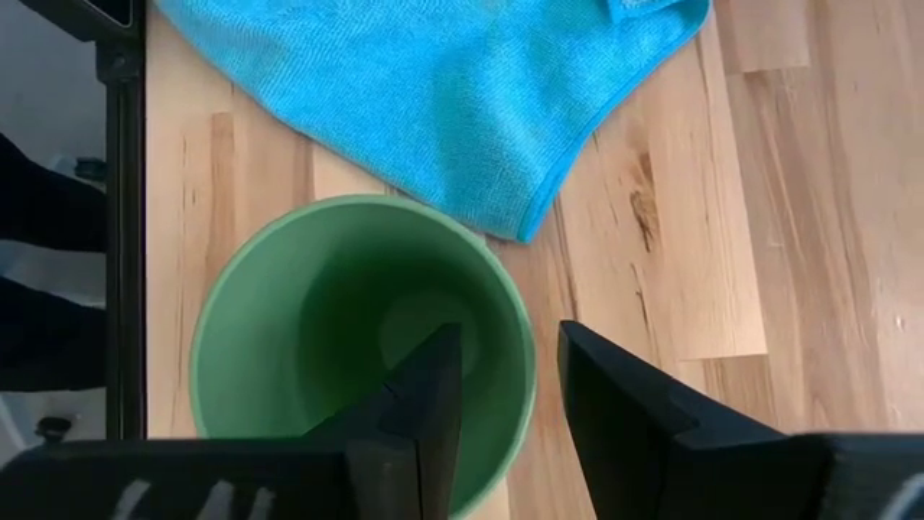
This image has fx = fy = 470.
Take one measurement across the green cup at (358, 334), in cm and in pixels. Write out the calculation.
Physical size ≈ 8.1 cm
Edges: (213, 288), (534, 391)
Apparent size = √((534 - 213)² + (391 - 288)²) = 337 px
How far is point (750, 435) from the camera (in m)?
0.058
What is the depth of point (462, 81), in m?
0.237
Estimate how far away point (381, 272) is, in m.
0.181
